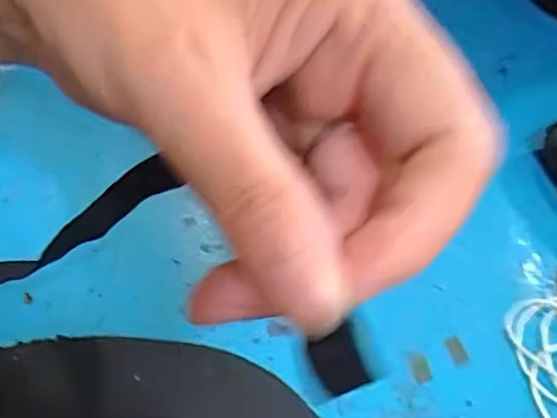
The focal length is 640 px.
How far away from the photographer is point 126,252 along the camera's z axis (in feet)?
0.986

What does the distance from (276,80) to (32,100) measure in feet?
0.825

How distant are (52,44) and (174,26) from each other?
0.038m

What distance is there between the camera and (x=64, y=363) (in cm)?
22.2

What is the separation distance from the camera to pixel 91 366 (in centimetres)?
22.3

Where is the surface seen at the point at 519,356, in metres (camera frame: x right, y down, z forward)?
(0.107, 0.069, 0.309)

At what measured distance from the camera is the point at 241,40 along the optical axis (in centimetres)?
13.3

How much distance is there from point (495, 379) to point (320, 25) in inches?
8.59

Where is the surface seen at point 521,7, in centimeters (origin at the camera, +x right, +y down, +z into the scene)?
(14.2, -12.0, 43.3)

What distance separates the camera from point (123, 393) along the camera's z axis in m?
0.220

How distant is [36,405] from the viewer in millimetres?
213

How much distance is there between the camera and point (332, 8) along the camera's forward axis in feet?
0.443

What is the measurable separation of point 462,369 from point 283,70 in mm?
205

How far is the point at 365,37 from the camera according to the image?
0.444 ft

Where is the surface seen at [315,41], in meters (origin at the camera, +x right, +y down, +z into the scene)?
(0.006, -0.034, 0.139)

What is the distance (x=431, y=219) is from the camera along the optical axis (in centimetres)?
12.6
